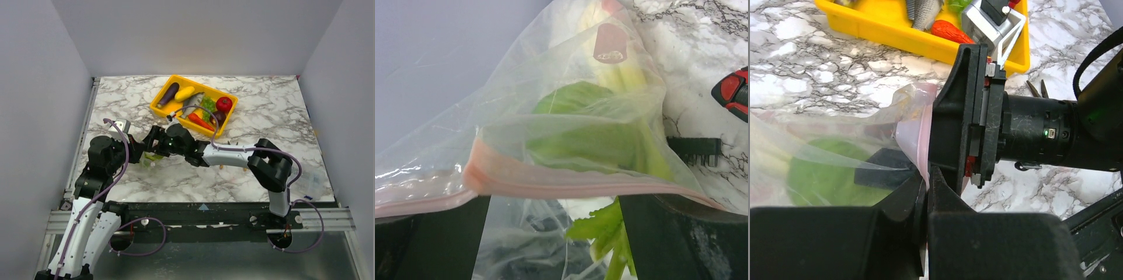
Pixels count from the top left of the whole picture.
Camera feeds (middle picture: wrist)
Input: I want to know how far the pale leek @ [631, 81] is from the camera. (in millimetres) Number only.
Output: 226
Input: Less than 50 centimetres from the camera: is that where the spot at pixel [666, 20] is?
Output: Yes.
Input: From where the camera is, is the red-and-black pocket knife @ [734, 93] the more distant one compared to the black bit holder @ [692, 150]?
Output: No.
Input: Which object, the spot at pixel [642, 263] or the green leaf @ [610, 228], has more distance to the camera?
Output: green leaf @ [610, 228]
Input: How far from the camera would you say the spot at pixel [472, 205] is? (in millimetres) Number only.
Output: 115
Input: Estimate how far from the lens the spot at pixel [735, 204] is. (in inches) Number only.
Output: 7.1
